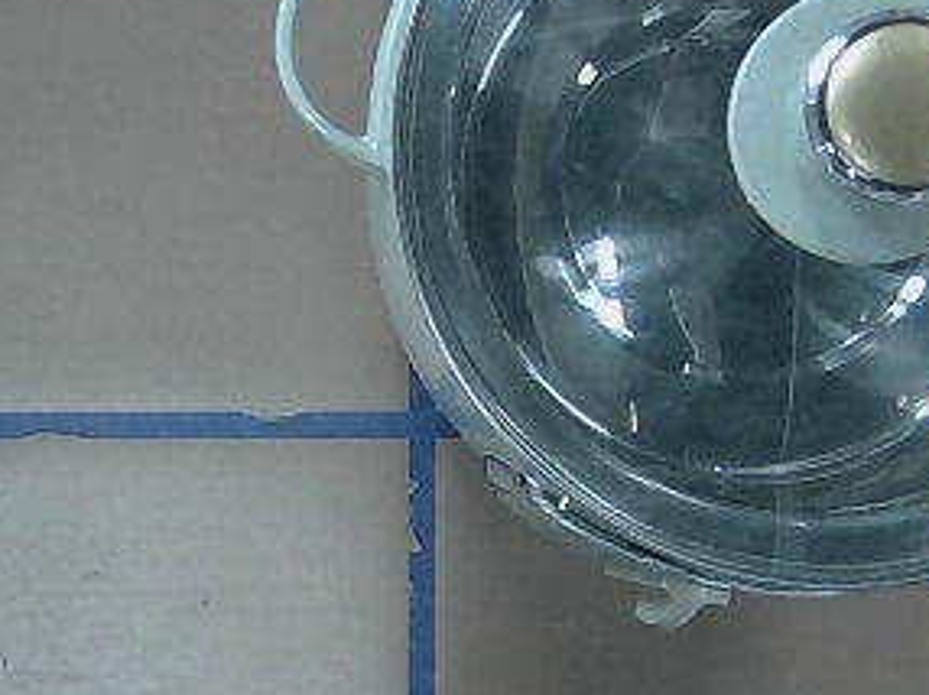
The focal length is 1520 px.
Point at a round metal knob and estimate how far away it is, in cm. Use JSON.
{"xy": [907, 86], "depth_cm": 34.5}
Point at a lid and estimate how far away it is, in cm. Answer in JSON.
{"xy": [833, 131], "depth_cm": 34.7}
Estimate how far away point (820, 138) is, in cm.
35.1
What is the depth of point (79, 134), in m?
0.538
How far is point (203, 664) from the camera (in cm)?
54.3
